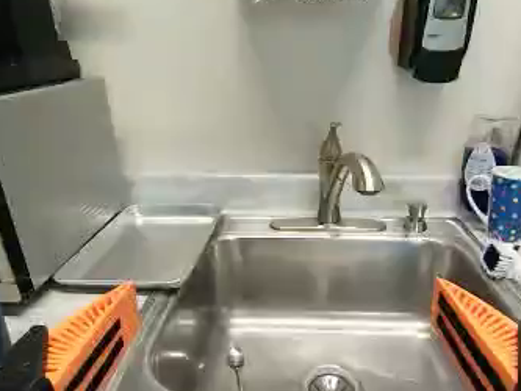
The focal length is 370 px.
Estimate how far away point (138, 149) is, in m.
0.901
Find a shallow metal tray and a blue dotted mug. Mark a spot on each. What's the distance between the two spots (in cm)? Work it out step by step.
Shallow metal tray: pixel (150, 246), depth: about 76.2 cm
Blue dotted mug: pixel (515, 186), depth: about 71.6 cm
Difference in the image plane: about 72.8 cm
Depth difference = 76.2 - 71.6 = 4.6 cm
Distance = sqrt(difference in the image plane^2 + depth difference^2) = sqrt(72.8^2 + 4.6^2) = 72.9 cm
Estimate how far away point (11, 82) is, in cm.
56.2
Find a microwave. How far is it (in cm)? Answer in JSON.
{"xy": [14, 174], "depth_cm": 53.3}
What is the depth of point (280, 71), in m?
0.816
